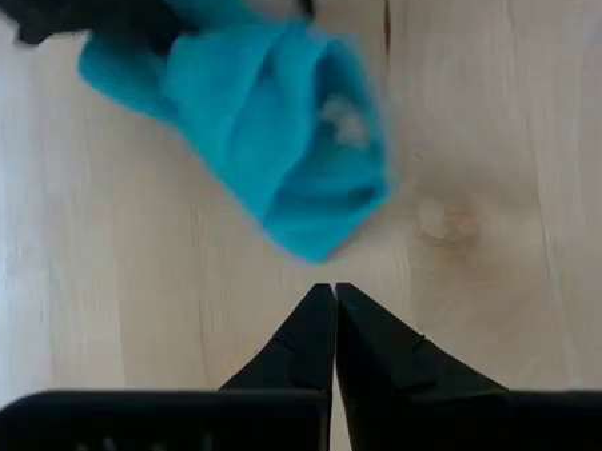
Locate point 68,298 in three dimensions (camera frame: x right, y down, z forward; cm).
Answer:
(-12.4, 3.9, 22.5)

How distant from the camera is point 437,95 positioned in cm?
16.7

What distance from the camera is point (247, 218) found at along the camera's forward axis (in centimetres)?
19.1

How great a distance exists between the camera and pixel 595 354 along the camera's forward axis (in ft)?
0.475

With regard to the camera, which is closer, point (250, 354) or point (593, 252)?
point (593, 252)

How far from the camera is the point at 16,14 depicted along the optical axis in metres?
0.140

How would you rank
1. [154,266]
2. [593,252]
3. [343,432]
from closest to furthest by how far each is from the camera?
[593,252] → [343,432] → [154,266]

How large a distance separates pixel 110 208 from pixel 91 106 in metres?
0.057

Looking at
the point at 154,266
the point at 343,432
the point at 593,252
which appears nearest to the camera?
the point at 593,252

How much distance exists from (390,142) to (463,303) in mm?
67

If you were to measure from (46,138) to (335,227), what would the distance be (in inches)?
6.95

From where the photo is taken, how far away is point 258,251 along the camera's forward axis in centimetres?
18.8

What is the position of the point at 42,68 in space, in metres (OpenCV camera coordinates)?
(-0.147, -0.089, 0.240)

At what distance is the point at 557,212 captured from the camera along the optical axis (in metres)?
0.151

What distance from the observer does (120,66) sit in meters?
0.169

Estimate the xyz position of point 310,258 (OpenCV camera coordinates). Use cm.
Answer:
(0.4, 1.4, 17.9)

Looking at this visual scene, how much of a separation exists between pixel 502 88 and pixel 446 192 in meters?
0.042

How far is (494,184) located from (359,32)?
82 millimetres

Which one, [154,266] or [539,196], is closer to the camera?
[539,196]

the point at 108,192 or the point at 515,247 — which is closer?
the point at 515,247

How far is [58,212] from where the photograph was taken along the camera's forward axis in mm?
230

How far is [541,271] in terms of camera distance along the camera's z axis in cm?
15.2

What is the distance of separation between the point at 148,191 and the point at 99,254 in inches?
1.72
